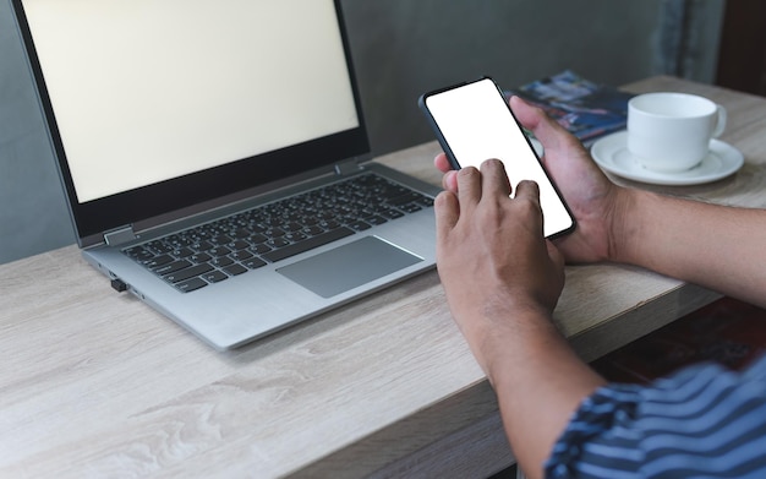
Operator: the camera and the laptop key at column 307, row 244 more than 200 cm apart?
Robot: no
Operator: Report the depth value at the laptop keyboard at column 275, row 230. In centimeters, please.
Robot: 112.1
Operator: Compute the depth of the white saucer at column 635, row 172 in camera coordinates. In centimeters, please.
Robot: 122.2
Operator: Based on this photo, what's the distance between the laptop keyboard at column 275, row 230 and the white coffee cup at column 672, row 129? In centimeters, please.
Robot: 37.6
